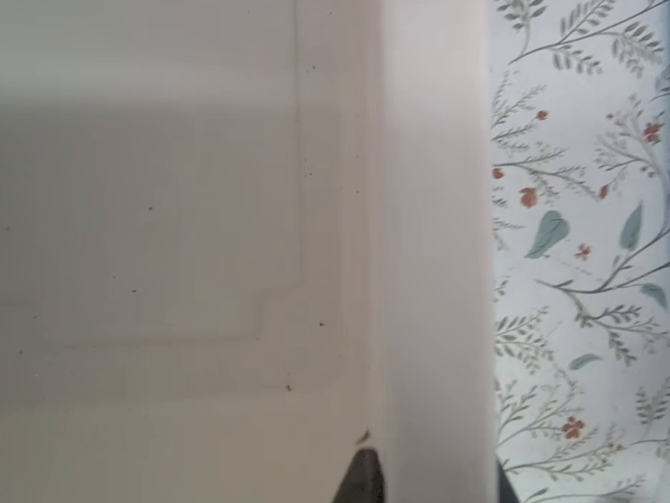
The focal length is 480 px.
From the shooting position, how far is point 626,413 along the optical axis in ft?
0.95

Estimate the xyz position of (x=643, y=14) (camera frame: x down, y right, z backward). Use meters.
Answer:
(-0.141, 0.195, -0.262)

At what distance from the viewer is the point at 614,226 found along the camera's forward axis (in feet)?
0.90

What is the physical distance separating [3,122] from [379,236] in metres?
0.26

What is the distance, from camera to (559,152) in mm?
267

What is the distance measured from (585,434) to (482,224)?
28.3 cm

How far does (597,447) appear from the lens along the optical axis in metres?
0.29

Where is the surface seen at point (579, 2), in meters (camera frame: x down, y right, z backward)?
(-0.143, 0.148, -0.258)

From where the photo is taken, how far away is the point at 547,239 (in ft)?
0.90

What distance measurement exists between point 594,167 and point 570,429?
15.3 centimetres

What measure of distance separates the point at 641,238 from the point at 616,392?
0.09m

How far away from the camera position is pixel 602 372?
286 millimetres

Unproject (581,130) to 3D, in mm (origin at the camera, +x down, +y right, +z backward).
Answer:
(-69, 150, -267)

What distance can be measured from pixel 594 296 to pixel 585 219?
47mm

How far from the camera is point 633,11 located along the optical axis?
26.1cm

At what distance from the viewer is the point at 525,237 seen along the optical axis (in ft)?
0.89

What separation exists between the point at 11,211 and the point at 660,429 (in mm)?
389

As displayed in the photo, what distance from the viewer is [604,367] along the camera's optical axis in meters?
0.28
